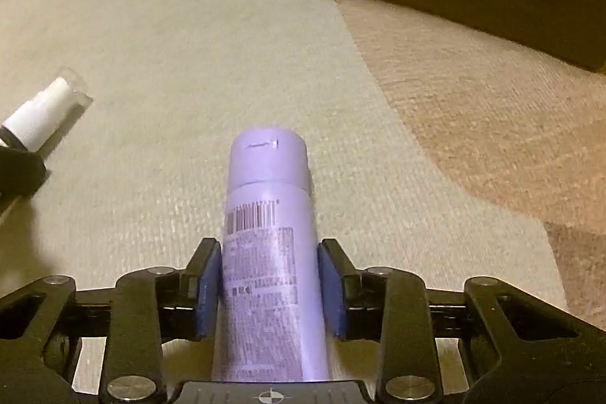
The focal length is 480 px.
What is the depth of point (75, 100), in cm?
21.5
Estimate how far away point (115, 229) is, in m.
0.179
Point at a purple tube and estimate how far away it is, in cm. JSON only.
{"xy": [272, 315], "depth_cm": 11.6}
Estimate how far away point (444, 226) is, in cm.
17.0
